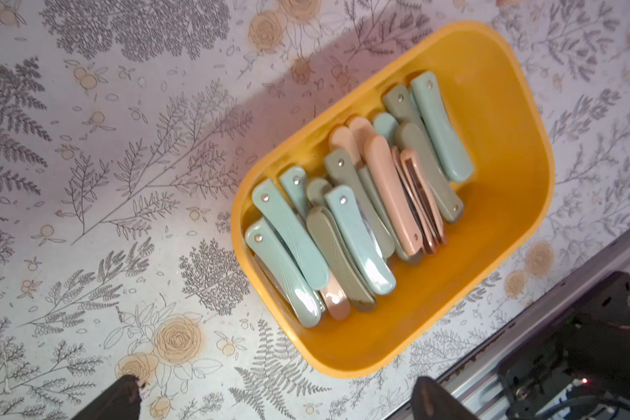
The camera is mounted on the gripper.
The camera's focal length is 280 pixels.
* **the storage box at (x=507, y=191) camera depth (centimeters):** 24.1
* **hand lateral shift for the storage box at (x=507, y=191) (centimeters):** right by 19.7
